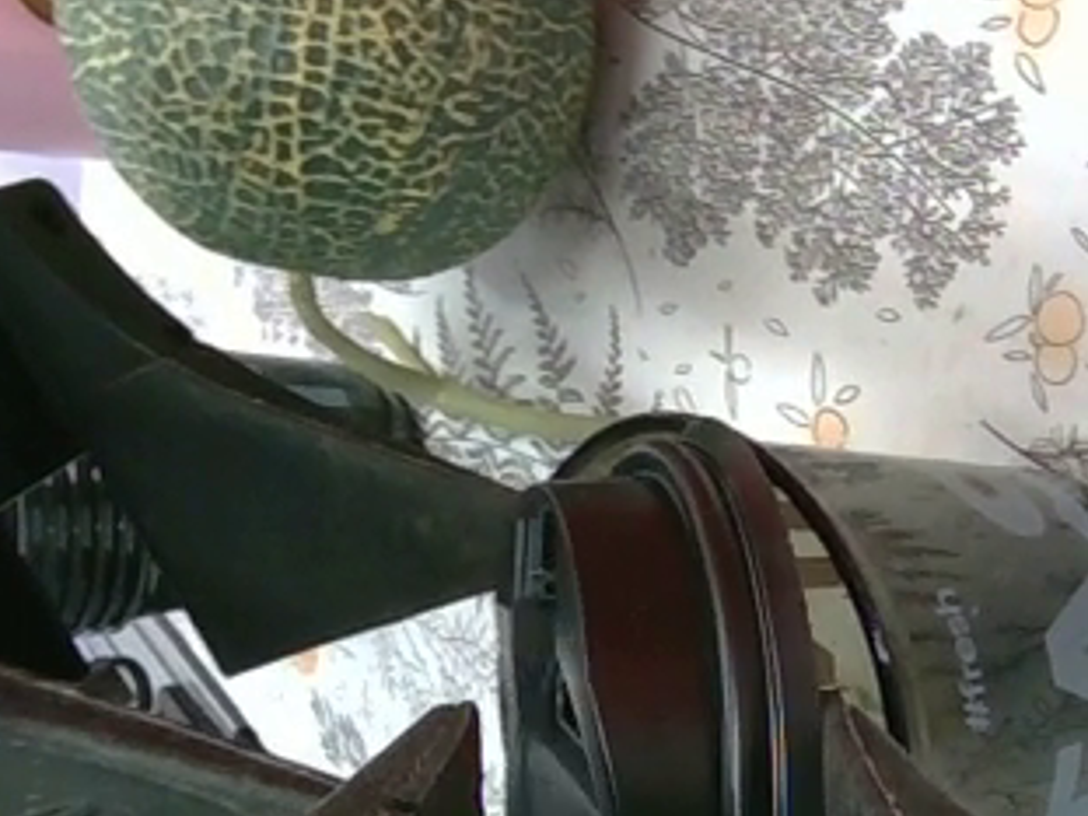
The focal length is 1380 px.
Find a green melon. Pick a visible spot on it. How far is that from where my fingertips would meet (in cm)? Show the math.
Where the fingertips would meet: at (642, 735), depth ≈ 14.9 cm
Green melon: at (327, 12), depth ≈ 26.7 cm
Ahead = object depth - fingertip depth = 26.7 - 14.9 = 11.8 cm
Right of the fingertips ≈ -6.3 cm
Down from the fingertips ≈ -12.6 cm
Straight-line distance = √(ahead² + right² + down²) = √(11.8² + (-6.3)² + (-12.6)²) = 18.4 cm
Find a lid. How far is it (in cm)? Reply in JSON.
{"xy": [655, 789], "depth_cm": 14.5}
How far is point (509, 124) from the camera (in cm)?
29.6
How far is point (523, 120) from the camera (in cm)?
30.0
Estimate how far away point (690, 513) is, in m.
0.161
